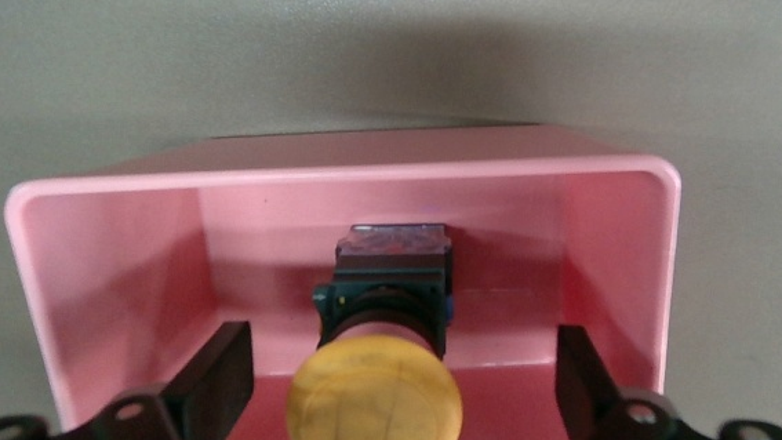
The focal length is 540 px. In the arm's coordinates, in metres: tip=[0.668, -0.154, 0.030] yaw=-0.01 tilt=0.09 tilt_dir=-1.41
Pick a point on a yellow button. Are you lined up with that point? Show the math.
Yellow button: pixel (375, 406)
Spot straight below the gripper: (409, 339)
Error right in the image: about -0.004 m
Error up in the image: about 0.017 m (measured in the arm's xy plane; from this camera angle, the point appears below the landing spot)
Image right, in the arm's axes = (cos(yaw), sin(yaw)) = (cos(-0.01), sin(-0.01)) = (1.000, -0.010)
Image up, in the arm's axes = (-sin(yaw), cos(yaw)) = (0.010, 1.000)
Move = error right * image right + error up * image up = -0.004 * (1.000, -0.010) + 0.017 * (0.010, 1.000) = (-0.004, 0.017) m
Goal = tip + move = (0.668, -0.154) + (-0.004, 0.017) = (0.664, -0.137) m
Distance to move = sqrt((-0.004)^2 + 0.017^2) = 0.017 m
Lined up (within 0.02 m)? 0.017 < 0.02, so yes
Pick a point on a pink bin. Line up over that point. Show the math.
Pink bin: pixel (621, 226)
Spot straight below the gripper: (409, 339)
Error right in the image: about 0.059 m
Error up in the image: about 0.042 m
Image right, in the arm's axes = (cos(yaw), sin(yaw)) = (cos(-0.01), sin(-0.01)) = (1.000, -0.010)
Image up, in the arm's axes = (-sin(yaw), cos(yaw)) = (0.010, 1.000)
Move = error right * image right + error up * image up = 0.059 * (1.000, -0.010) + 0.042 * (0.010, 1.000) = (0.059, 0.041) m
Goal = tip + move = (0.668, -0.154) + (0.059, 0.041) = (0.727, -0.113) m
Distance to move = sqrt(0.059^2 + 0.041^2) = 0.072 m
Lined up already (within 0.02 m)? 0.072 >= 0.02, so no
